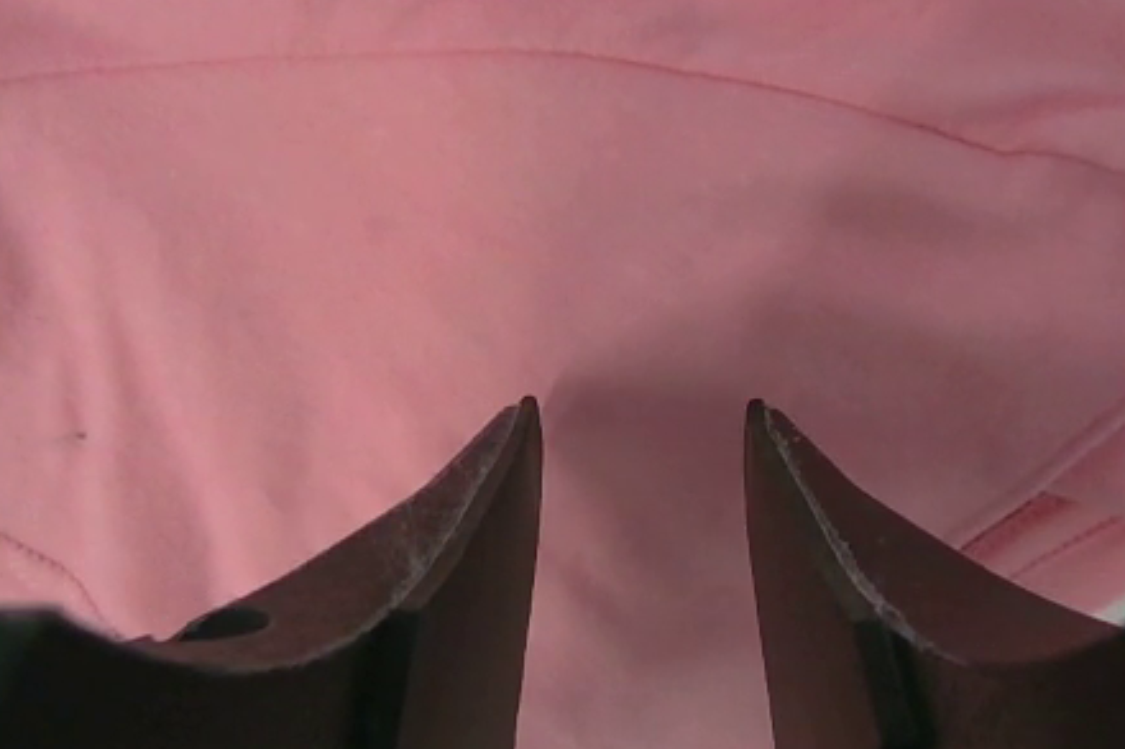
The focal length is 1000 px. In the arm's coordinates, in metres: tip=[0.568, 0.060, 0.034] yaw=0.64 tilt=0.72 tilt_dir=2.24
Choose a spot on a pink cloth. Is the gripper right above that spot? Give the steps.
Pink cloth: pixel (290, 126)
Where the gripper would land: (643, 404)
Error right in the image ≈ -0.057 m
Error up in the image ≈ 0.046 m
Image right, in the arm's axes = (cos(yaw), sin(yaw)) = (cos(0.64), sin(0.64)) = (0.802, 0.597)
Image up, in the arm's axes = (-sin(yaw), cos(yaw)) = (-0.597, 0.802)
Move = error right × image right + error up × image up = -0.057 × (0.802, 0.597) + 0.046 × (-0.597, 0.802) = (-0.073, 0.003) m
Goal = tip + move = (0.568, 0.060) + (-0.073, 0.003) = (0.495, 0.063) m
Length of the move = √((-0.073)² + 0.003²) = 0.073 m
Lined up (within 0.02 m)? 0.073 ≥ 0.02, so no
